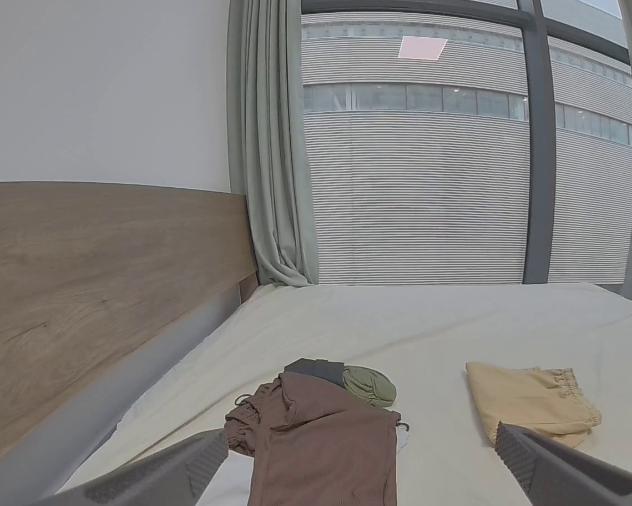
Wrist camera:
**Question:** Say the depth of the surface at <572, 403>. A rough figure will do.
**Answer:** 37 centimetres

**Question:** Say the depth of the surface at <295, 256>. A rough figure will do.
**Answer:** 146 centimetres

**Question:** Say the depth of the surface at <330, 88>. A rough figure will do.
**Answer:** 148 centimetres

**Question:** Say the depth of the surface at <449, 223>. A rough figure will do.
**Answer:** 150 centimetres

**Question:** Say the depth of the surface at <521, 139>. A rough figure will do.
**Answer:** 139 centimetres

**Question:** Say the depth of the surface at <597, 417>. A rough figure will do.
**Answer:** 32 centimetres

